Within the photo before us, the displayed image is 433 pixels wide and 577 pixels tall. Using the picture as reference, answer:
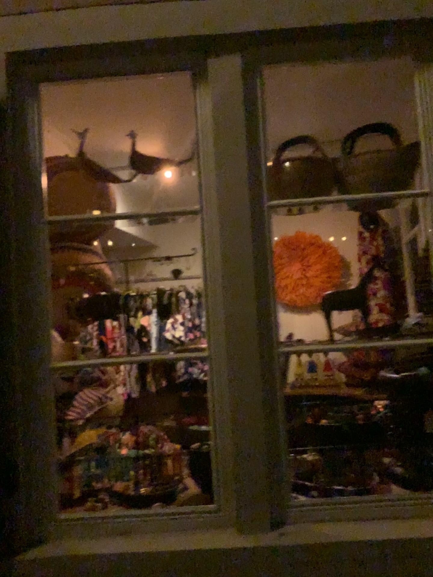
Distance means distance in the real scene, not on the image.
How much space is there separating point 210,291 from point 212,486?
0.67m

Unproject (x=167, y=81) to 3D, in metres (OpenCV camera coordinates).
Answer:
(-0.23, -0.95, 2.28)

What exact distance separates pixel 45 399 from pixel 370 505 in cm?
107

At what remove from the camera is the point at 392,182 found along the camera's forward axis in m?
1.58

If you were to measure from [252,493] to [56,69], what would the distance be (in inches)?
58.5

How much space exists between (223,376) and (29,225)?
0.78 m

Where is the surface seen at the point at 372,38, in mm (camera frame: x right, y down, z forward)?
(499, -777, 1545)

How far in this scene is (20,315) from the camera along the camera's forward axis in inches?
59.8

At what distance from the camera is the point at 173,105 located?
99.3 inches

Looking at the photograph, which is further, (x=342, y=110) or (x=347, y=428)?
(x=342, y=110)

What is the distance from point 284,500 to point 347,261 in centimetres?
289

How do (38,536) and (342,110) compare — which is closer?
(38,536)

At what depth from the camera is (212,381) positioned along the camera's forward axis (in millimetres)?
1505

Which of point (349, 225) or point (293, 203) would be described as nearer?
point (293, 203)

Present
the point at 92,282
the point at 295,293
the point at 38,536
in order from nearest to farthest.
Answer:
the point at 38,536
the point at 92,282
the point at 295,293

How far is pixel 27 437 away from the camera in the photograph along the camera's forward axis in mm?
1505

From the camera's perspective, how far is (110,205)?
2.69m

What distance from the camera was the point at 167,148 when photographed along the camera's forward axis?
306 cm

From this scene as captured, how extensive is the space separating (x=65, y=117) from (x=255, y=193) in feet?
4.72

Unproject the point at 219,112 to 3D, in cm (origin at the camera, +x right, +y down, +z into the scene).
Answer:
(1, -54, 155)

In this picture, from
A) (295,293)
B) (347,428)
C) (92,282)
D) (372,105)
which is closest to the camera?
(347,428)

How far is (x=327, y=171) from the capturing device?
1621mm

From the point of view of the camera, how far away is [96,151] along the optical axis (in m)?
2.99
